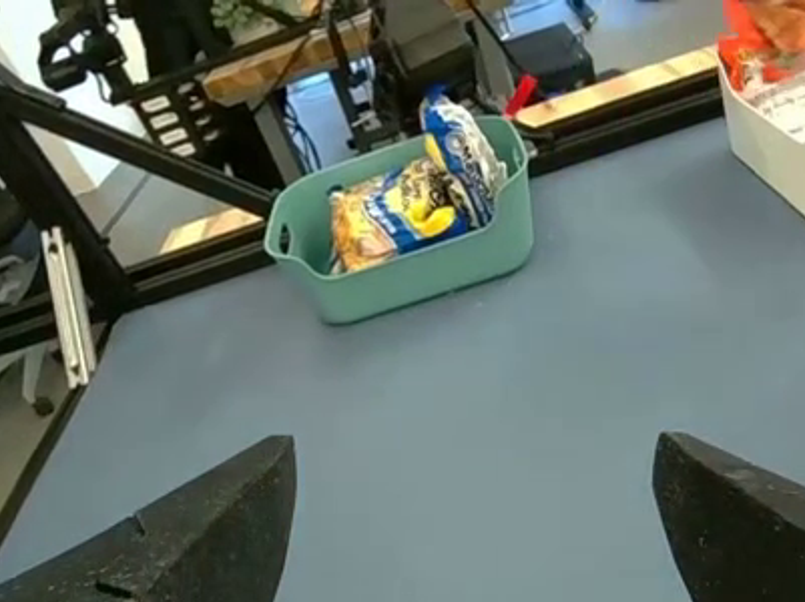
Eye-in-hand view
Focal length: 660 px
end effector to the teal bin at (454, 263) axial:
38.2 centimeters
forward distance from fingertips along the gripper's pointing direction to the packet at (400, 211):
39.5 centimeters
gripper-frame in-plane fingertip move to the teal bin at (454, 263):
Right: 0.9 centimeters, down: 4.9 centimeters
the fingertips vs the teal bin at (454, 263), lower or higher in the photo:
Lower
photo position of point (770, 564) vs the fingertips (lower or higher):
Lower
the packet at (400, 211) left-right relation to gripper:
Left
